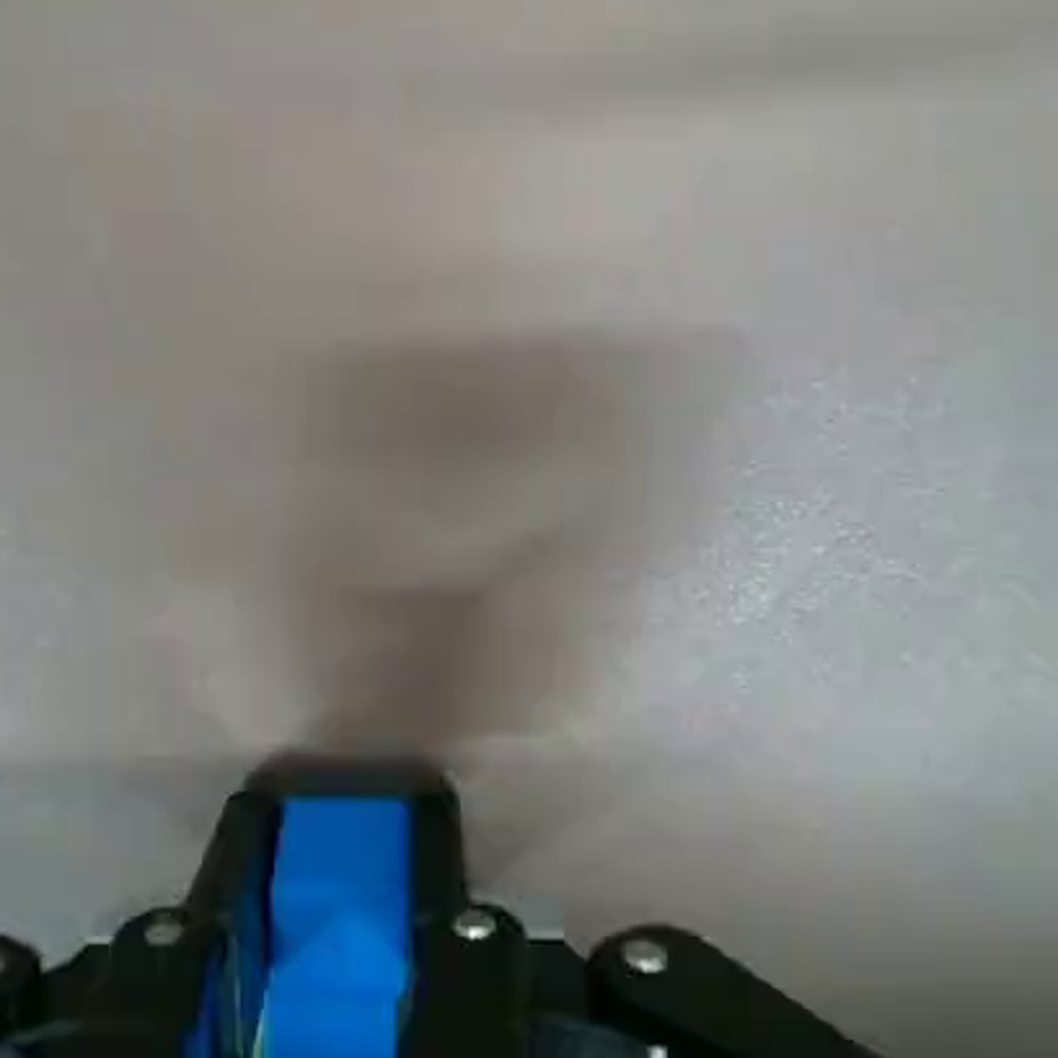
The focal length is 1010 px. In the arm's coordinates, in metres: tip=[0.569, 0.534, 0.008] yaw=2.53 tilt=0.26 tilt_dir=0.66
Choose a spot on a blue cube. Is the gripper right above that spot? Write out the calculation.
Blue cube: at (340, 932)
Spot straight below the gripper: (346, 836)
Gap right in the image ~ 0.004 m
Gap up in the image ~ 0.012 m (measured in the arm's xy plane; from this camera angle, the point appears below the landing spot)
Image right, in the arm's axes = (cos(yaw), sin(yaw)) = (cos(2.53), sin(2.53)) = (-0.819, 0.574)
Image up, in the arm's axes = (-sin(yaw), cos(yaw)) = (-0.574, -0.819)
Move = gap right * image right + gap up * image up = 0.004 * (-0.819, 0.574) + 0.012 * (-0.574, -0.819) = (-0.010, -0.008) m
New position = tip + move = (0.569, 0.534) + (-0.010, -0.008) = (0.559, 0.526) m
Length of the move = sqrt((-0.010)**2 + (-0.008)**2) = 0.013 m
Lined up (within 0.02 m)? 0.013 < 0.02, so yes
